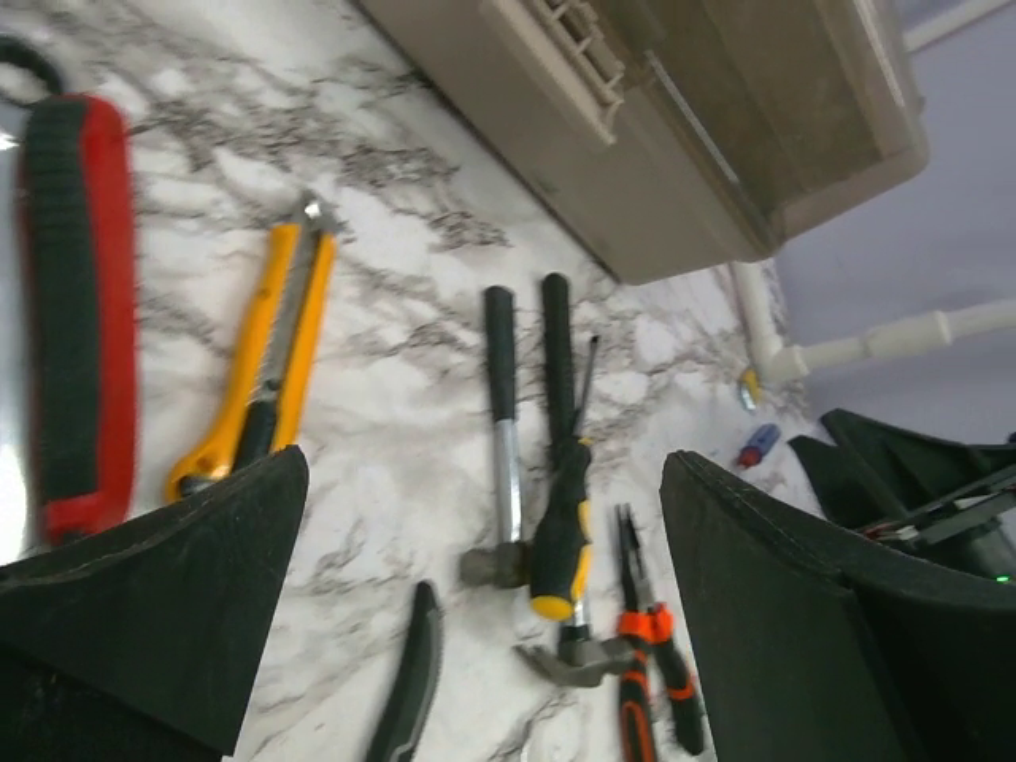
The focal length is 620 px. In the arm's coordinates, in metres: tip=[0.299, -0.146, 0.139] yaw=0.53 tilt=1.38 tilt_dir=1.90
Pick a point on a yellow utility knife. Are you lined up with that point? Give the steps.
Yellow utility knife: at (256, 424)
Going straight down, the gripper lands at: (244, 534)
Gap right in the picture ~ -0.011 m
Gap up in the picture ~ 0.034 m
Picture right, in the arm's axes = (cos(yaw), sin(yaw)) = (cos(0.53), sin(0.53)) = (0.863, 0.506)
Picture up, in the arm's axes = (-sin(yaw), cos(yaw)) = (-0.506, 0.863)
Move = gap right * picture right + gap up * picture up = -0.011 * (0.863, 0.506) + 0.034 * (-0.506, 0.863) = (-0.027, 0.024) m
New position = tip + move = (0.299, -0.146) + (-0.027, 0.024) = (0.272, -0.122) m
Length of the move = sqrt((-0.027)**2 + 0.024**2) = 0.036 m
Lined up (within 0.02 m)? 0.036 >= 0.02, so no
